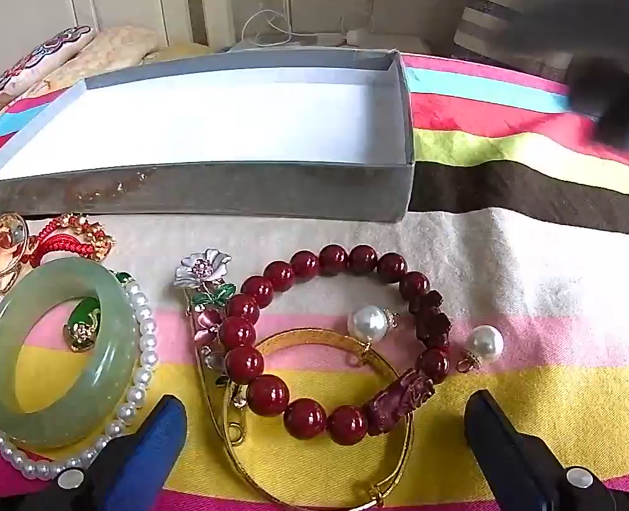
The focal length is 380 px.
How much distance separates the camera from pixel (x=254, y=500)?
Around 0.094 meters.
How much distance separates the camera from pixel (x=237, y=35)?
Around 0.958 meters.
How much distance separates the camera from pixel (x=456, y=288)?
Around 0.144 meters.
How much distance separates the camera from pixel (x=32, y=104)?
Around 0.374 meters.
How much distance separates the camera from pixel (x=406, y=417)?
Around 0.108 meters.
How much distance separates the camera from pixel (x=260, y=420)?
Around 0.111 meters.
